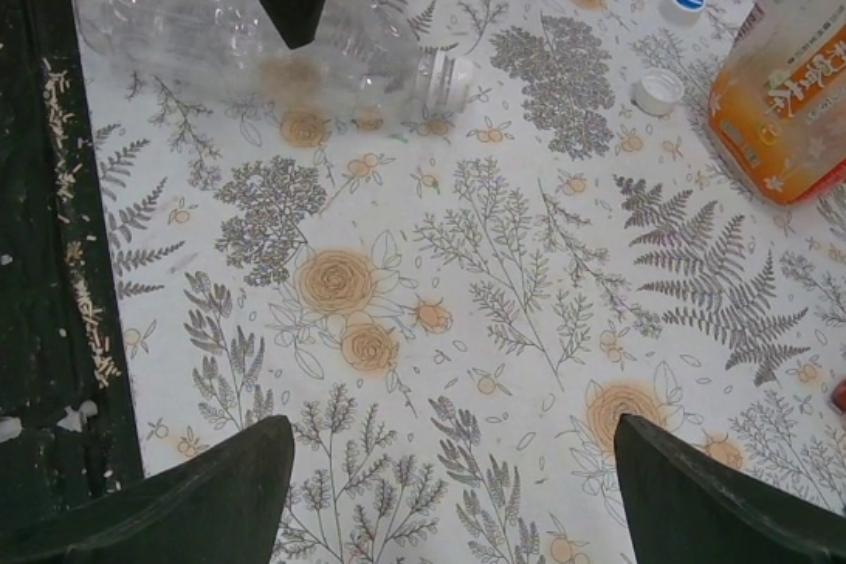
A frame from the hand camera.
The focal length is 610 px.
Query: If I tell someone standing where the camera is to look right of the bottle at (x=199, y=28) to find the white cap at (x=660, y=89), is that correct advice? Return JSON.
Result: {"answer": "yes"}
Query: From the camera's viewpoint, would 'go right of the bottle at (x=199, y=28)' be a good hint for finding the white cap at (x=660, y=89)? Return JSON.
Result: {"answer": "yes"}
